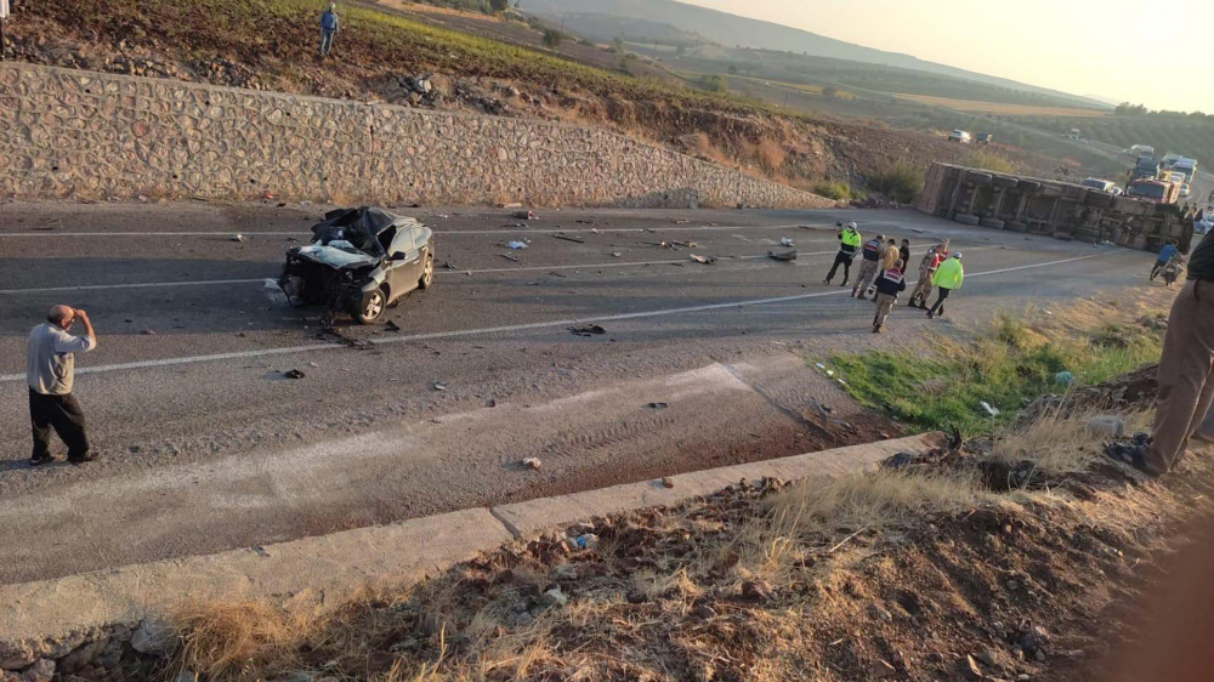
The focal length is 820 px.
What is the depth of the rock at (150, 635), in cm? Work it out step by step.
Endpoints: (130, 639), (170, 639)
Actual size ≈ 25.1 cm
Size in pixels = 170 - 130 = 40 px
Depth = focal length × actual size / size in pixels = 820 × 25.1 / 40 = 514.5 cm
